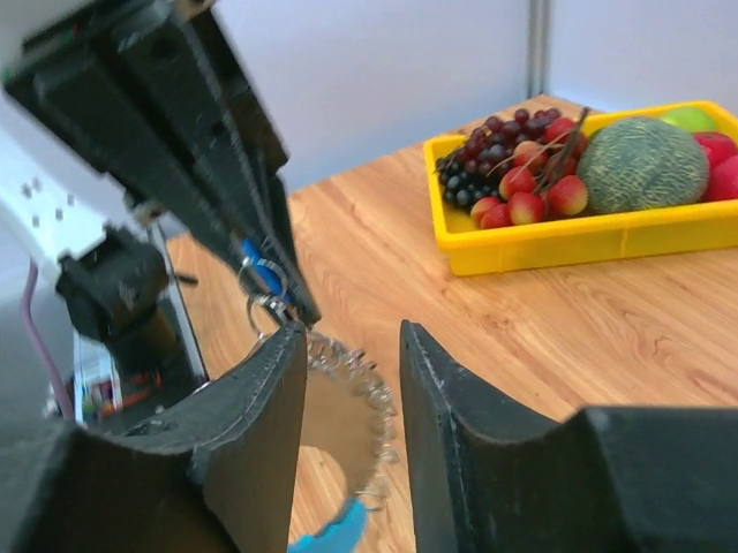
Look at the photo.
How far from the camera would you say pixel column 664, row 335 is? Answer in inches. 17.5 in or so.
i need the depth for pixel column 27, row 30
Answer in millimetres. About 155 mm.
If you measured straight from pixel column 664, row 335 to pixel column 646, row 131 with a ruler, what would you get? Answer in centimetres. Around 19.8 cm.
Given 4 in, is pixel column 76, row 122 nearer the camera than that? No
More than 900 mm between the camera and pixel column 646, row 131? No
